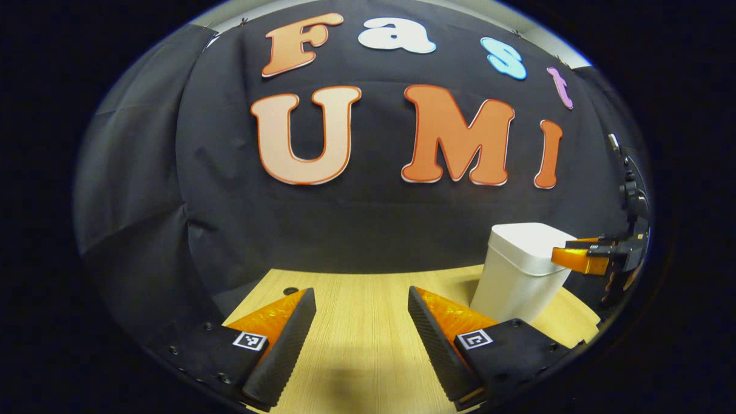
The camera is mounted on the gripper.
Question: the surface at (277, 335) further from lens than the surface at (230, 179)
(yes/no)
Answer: No

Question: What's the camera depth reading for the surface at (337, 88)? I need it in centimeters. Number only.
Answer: 42

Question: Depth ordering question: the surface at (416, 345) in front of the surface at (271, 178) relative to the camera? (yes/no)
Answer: Yes

